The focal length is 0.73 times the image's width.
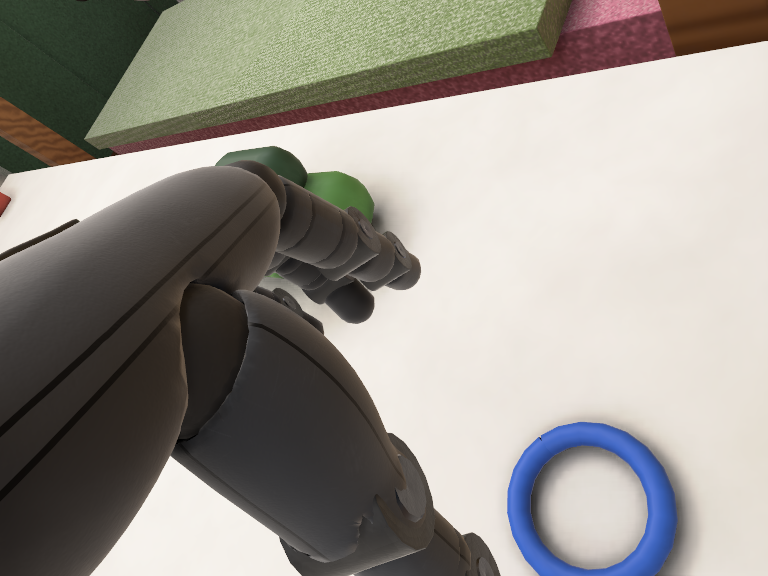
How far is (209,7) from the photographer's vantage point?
153.1cm

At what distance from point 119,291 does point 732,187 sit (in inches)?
12.77

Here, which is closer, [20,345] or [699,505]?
[20,345]

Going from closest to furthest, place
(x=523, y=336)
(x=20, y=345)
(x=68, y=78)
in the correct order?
1. (x=20, y=345)
2. (x=523, y=336)
3. (x=68, y=78)

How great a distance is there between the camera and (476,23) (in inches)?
29.97

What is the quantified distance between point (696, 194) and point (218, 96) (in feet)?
3.551

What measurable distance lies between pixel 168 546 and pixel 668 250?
0.412m

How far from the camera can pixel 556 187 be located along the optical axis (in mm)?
376

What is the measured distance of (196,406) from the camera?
0.083 meters

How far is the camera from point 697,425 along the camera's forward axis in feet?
0.865

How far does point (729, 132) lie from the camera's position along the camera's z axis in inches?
12.62

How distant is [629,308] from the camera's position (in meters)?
0.308

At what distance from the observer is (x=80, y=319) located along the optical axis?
68mm

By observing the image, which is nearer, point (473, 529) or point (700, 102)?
point (473, 529)

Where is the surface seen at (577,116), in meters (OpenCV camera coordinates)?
(0.134, -0.118, 0.393)

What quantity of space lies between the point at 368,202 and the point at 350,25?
2.158 ft

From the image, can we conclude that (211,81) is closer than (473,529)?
No

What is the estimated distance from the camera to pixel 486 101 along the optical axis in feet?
1.500

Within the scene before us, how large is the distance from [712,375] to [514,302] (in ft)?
0.385

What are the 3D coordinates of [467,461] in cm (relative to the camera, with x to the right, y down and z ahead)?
(4.8, 9.9, 32.4)

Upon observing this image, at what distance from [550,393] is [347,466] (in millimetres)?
241

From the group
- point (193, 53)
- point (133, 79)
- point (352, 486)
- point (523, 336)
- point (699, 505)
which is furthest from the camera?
point (133, 79)

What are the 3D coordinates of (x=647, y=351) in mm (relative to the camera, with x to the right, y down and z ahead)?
(135, 33, 292)
